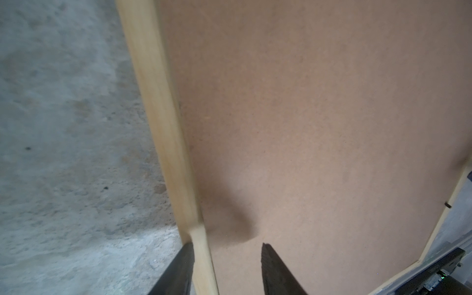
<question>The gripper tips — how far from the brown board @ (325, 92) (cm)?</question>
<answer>10.3 cm</answer>
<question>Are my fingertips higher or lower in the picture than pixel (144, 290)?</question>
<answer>higher</answer>
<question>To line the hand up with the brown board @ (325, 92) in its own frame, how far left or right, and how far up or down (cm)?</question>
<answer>5.8 cm to the right and 7.5 cm up</answer>
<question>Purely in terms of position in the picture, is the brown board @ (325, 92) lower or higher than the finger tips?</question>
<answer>higher</answer>
